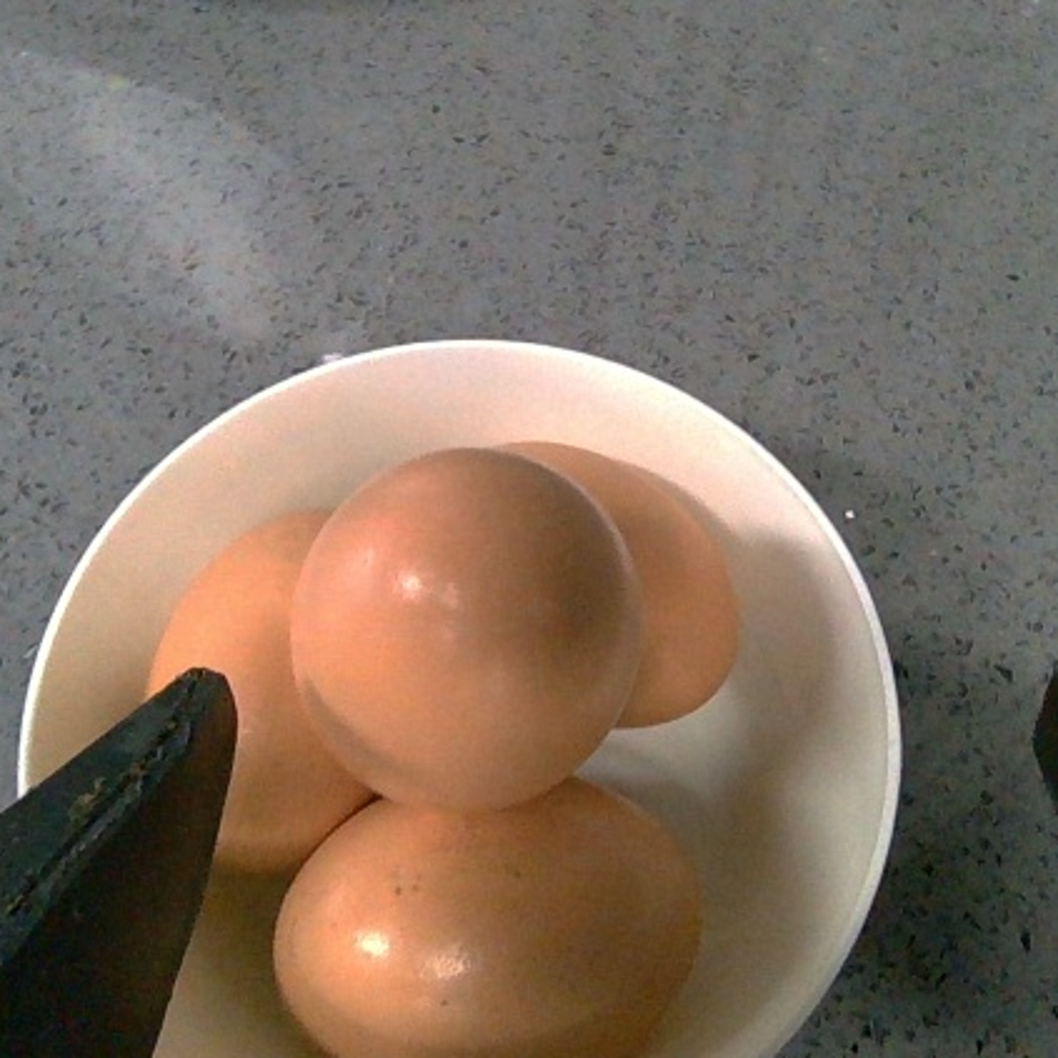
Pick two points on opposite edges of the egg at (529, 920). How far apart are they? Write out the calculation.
Actual size ≈ 5.4 cm
Edge pixels: (278, 920), (699, 920)
Size in pixels = 699 − 278 = 421 px
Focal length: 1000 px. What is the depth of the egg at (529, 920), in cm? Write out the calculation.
Distance = focal length × actual size ÷ size in pixels = 1000 × 5.4 ÷ 421 = 12.8 cm
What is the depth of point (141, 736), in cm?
8.4
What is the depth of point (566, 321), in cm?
23.4
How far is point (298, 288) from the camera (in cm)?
23.9
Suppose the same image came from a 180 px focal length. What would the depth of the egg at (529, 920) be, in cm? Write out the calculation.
Distance = focal length × actual size ÷ size in pixels = 180 × 5.4 ÷ 421 = 2.3 cm
